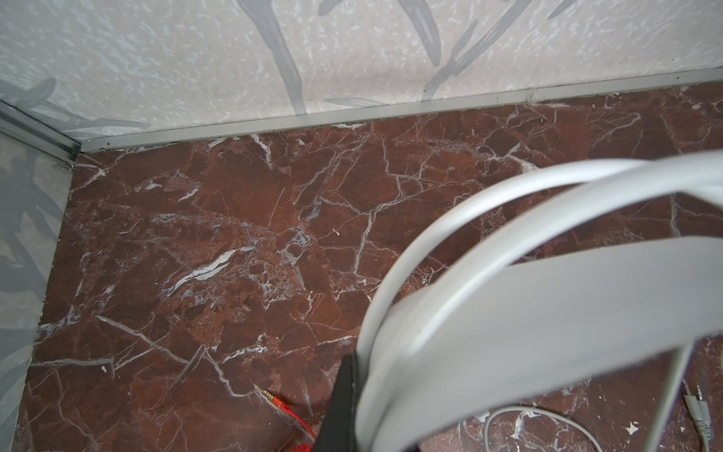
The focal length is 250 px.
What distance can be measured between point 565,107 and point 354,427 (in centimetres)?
48.6

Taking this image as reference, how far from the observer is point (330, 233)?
343 mm

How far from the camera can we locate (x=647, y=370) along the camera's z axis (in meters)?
0.286

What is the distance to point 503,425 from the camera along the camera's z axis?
0.913 feet

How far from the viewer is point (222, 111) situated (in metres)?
0.399

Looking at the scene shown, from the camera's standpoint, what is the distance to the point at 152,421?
29.5cm

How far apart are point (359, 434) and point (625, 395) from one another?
388 millimetres

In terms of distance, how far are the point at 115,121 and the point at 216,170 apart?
186 mm

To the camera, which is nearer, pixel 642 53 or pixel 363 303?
pixel 363 303

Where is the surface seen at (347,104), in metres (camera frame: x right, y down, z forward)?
(-0.021, -0.180, 0.406)

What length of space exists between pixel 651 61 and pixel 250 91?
60.4cm

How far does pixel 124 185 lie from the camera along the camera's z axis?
0.377 m

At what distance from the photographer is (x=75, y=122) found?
15.30 inches

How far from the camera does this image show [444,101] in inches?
16.09

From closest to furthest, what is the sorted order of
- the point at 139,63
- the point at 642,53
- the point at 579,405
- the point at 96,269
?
the point at 579,405, the point at 139,63, the point at 96,269, the point at 642,53

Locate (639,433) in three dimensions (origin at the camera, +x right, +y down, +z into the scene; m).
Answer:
(0.300, 0.209, 0.271)

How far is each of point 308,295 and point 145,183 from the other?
295 mm

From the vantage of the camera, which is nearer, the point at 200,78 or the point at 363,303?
the point at 363,303

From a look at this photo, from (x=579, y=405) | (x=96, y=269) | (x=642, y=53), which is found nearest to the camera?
(x=579, y=405)

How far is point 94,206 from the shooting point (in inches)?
14.59

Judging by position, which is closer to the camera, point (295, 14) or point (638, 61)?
point (295, 14)

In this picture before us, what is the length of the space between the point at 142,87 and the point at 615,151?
0.660m

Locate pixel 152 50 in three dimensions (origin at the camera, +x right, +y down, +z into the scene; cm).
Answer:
(-24.8, -19.5, 30.2)
